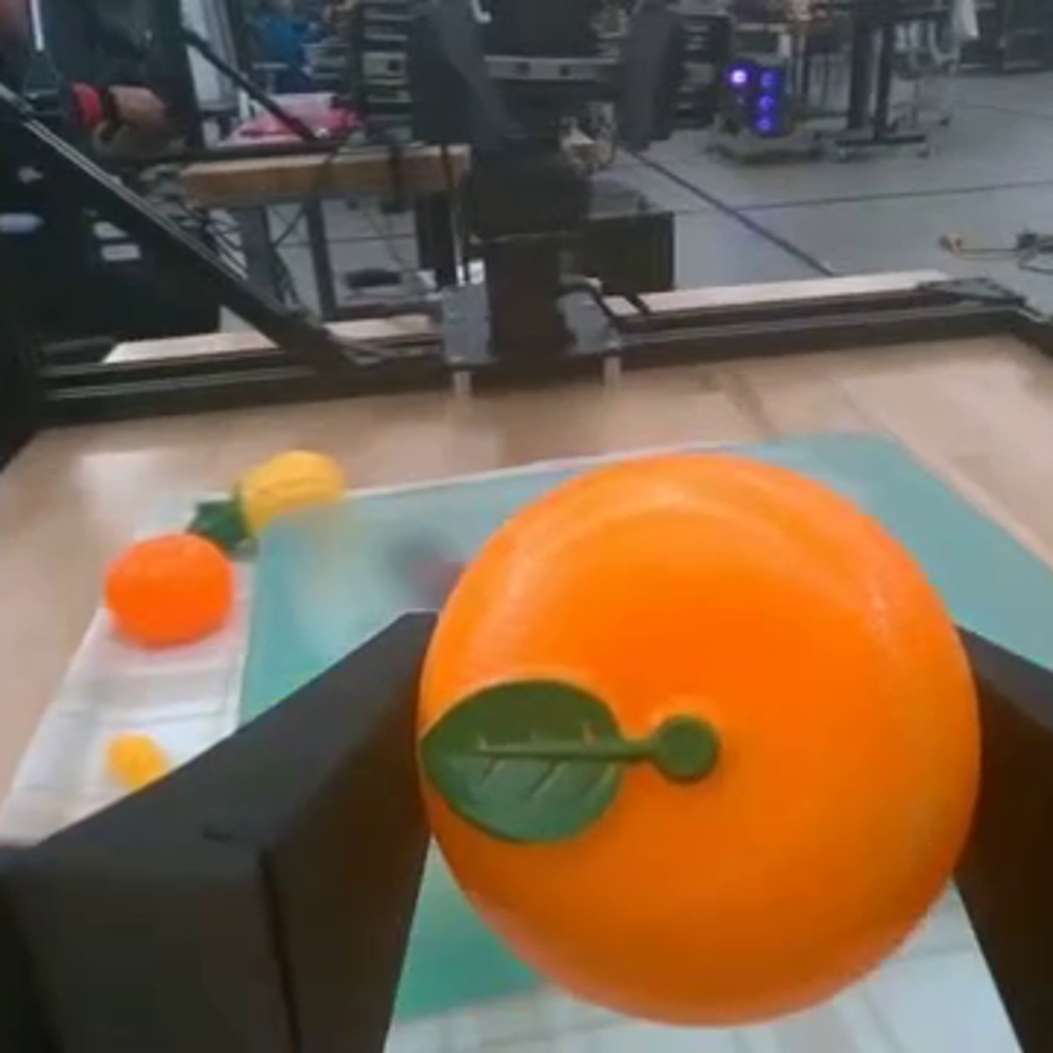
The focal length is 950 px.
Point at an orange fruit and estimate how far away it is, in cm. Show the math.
Pixel: (703, 881)
Edges: (419, 738), (975, 738)
Span in the image = 975 − 419 = 556 px
Real span ≈ 4.4 cm
Depth = focal length × real span / span in the image = 950 × 4.4 / 556 = 7.5 cm
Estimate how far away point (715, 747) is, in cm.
6.9
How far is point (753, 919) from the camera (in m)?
0.071
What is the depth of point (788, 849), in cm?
7.0
